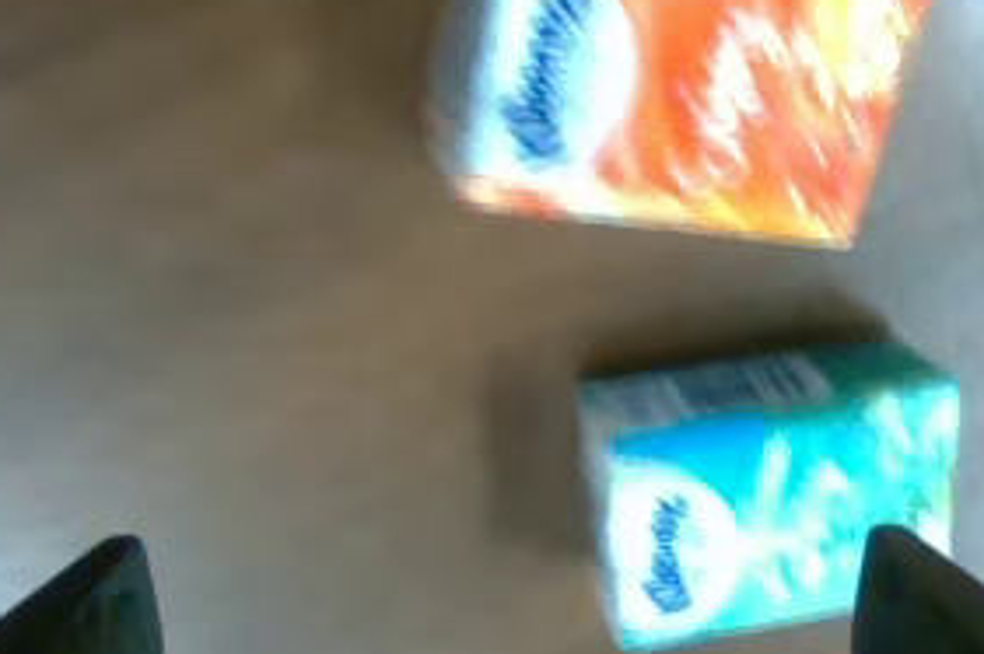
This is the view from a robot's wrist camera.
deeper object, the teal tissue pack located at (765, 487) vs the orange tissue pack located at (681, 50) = teal tissue pack
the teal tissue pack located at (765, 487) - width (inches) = 3.0
